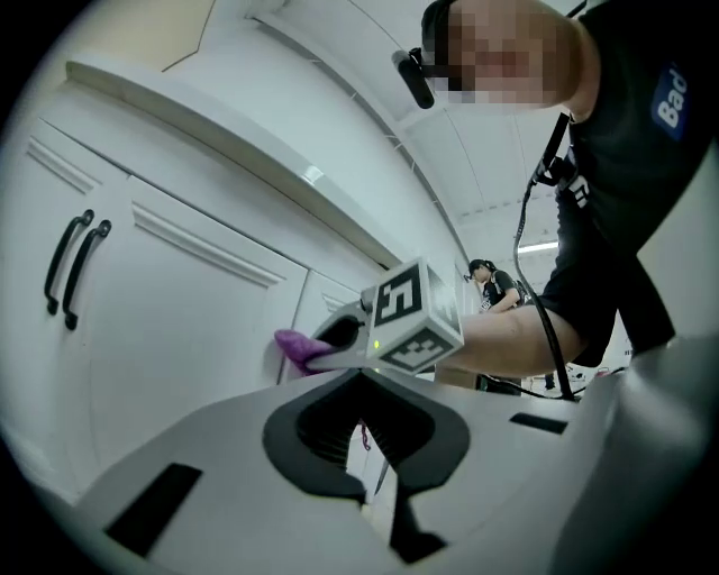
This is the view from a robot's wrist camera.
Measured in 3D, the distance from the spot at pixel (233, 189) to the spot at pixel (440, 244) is 2.70 meters.
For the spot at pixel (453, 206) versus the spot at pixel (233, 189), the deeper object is the spot at pixel (453, 206).
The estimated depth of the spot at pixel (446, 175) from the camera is 2.10 meters.
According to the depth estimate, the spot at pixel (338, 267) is 0.31 meters from the camera.
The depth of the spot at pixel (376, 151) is 1.40 meters.
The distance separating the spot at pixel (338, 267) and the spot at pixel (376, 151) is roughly 1.72 meters.
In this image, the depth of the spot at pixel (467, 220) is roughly 2.64 meters.
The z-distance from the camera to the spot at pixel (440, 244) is 2.42 meters.
